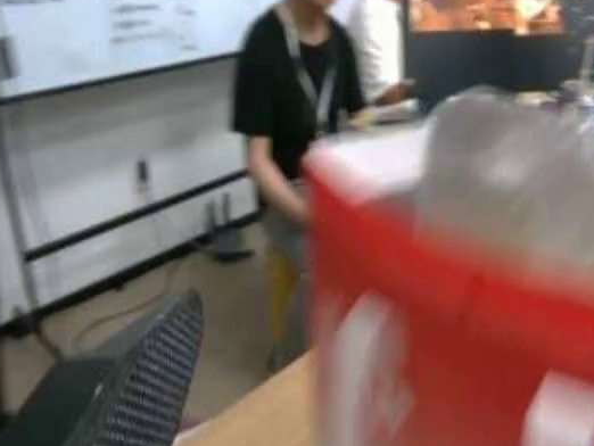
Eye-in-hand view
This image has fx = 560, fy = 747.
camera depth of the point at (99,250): 2.51m
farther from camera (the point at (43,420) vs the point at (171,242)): The point at (171,242)
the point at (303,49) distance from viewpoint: 1.40m
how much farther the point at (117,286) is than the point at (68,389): 2.49m
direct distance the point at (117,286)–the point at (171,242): 0.26m
